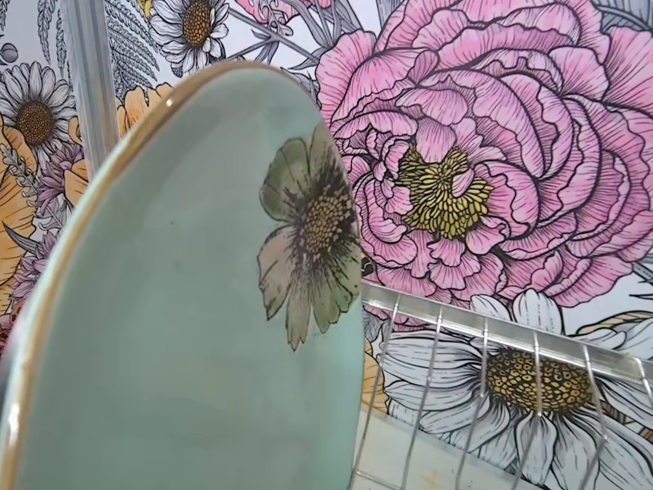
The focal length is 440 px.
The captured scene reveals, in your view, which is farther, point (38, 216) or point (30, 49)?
point (38, 216)

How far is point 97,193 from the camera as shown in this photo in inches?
2.45

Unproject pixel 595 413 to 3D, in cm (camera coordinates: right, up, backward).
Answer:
(28.1, -17.0, -51.3)

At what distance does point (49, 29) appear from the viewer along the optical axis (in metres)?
0.524

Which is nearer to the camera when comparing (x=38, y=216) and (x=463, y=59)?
(x=463, y=59)

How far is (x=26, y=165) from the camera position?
0.535 metres

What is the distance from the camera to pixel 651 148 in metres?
0.411

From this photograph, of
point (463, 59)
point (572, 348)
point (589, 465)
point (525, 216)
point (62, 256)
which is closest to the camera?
point (62, 256)

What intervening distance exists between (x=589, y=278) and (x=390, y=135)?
0.231 meters

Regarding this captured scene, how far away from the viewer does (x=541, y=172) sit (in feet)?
1.467

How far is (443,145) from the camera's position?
0.470m

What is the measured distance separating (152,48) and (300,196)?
0.497 metres

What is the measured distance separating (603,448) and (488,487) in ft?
0.417

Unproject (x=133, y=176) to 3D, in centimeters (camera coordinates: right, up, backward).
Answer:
(-3.3, 1.1, -7.0)

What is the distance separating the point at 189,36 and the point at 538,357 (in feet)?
1.731

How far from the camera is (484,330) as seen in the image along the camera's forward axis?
1.692ft

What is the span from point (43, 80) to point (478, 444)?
2.370ft

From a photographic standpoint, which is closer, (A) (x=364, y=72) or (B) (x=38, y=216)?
(A) (x=364, y=72)

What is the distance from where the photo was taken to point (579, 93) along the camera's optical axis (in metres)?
0.415

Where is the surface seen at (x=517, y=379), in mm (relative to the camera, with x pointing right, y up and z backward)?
(211, -146, -534)

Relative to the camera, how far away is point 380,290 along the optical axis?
56.0 centimetres

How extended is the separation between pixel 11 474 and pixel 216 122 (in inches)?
2.96

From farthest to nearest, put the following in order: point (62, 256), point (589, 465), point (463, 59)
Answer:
point (589, 465), point (463, 59), point (62, 256)
